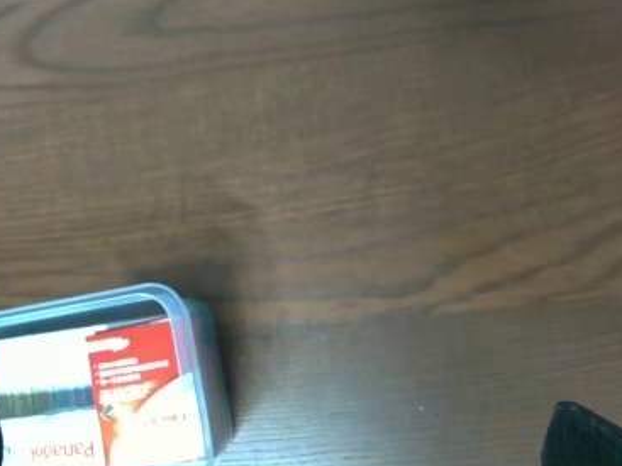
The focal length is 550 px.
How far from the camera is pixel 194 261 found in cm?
40.0

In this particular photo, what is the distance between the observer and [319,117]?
400mm

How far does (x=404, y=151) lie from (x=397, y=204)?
0.037 m

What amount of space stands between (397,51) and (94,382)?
0.304 meters

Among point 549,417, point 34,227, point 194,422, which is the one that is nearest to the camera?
point 194,422

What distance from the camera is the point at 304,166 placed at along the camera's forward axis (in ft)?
1.304

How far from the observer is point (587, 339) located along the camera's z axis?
1.198 ft

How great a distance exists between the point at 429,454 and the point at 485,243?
146 mm

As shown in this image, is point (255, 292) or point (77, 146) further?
point (77, 146)

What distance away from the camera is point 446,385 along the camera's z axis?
14.66 inches

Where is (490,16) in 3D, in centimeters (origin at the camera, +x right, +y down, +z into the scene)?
(12.4, -15.0, 39.2)

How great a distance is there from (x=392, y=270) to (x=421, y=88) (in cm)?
12.9

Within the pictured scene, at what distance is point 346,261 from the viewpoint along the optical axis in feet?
1.272

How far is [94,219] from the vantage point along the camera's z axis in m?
0.413

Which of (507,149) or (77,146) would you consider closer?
(507,149)

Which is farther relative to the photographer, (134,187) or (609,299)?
(134,187)

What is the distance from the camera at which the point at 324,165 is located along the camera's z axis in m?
0.396

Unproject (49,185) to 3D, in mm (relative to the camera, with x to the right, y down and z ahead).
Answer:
(-206, -37, 419)

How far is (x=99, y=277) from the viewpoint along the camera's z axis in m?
0.408

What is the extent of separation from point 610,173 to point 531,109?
6.6 cm

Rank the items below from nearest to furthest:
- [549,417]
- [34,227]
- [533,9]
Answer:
[549,417]
[533,9]
[34,227]

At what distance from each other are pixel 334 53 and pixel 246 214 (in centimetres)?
13.3

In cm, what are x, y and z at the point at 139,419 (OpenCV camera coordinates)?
(-10.5, 11.5, 32.9)
